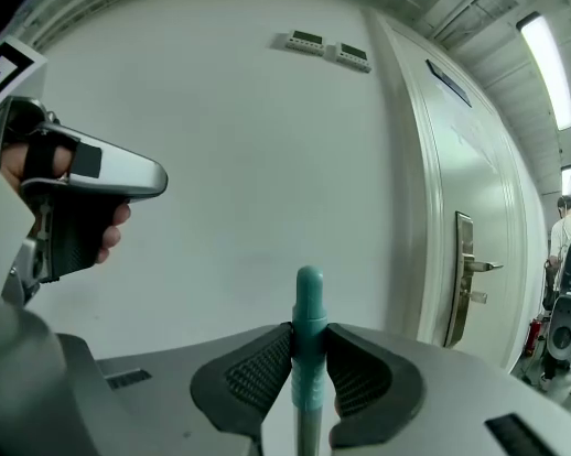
Question: In terms of distance to the camera, which is greater: the spot at pixel <193, 321> or the spot at pixel <342, 172>? Tell me briefly.
Answer: The spot at pixel <342, 172>, by depth.

Question: Has the spot at pixel <417, 153> got more than 0.5 m of space between it and the camera? Yes or no?
Answer: no

Question: What is the depth value of the spot at pixel <173, 142>? Tell me briefly.
Answer: Roughly 0.212 m.

Question: I'd like the distance from the camera to the spot at pixel <262, 192>. Tell me briefly.
Answer: Depth: 0.221 m.

Question: Find the depth of the spot at pixel <341, 178>. Answer in a sentence.
Answer: It's 0.240 m away.

Question: The spot at pixel <281, 118> is how far from the camera? Tell me briefly.
Answer: Somewhere near 0.240 m.

Question: How far does the spot at pixel <281, 118> sit from the spot at pixel <342, 172>? Tell me briefly.
Answer: Roughly 0.127 m in a straight line.

